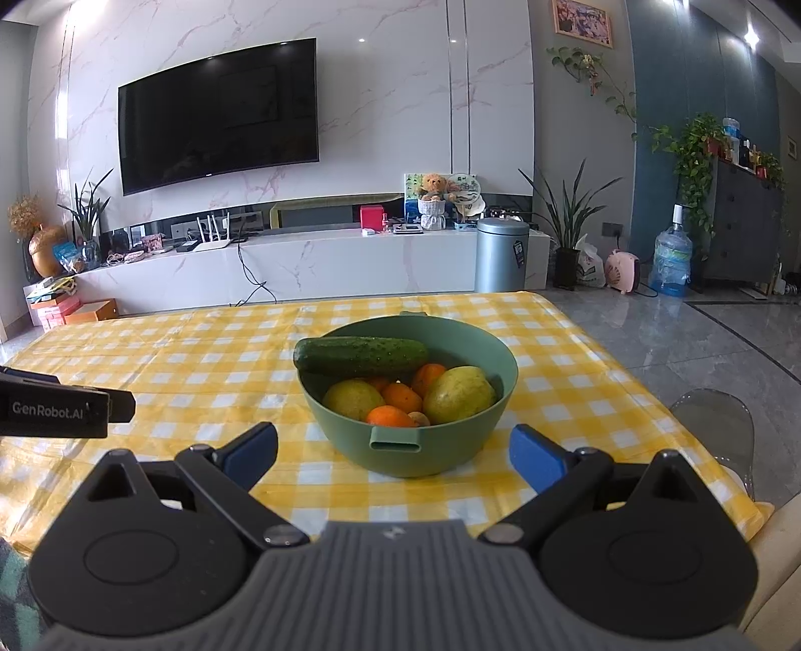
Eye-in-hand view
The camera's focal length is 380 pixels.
(1) How wide is the cucumber where the fingers would close on it?
[A] 54 mm
[B] 24 mm
[C] 36 mm
[D] 16 mm
Solution: C
(2) Find the distance between the yellow checked cloth @ x=207, y=374 and the grey bin @ x=501, y=240.
[A] 1425 mm
[B] 686 mm
Solution: A
(3) Between the yellow checked cloth and the green bowl, which is further from where the shot was taken?
[A] the yellow checked cloth
[B] the green bowl
Solution: A
(4) Give me the depth of the cucumber.
[A] 192 mm
[B] 114 mm
[C] 322 mm
Solution: C
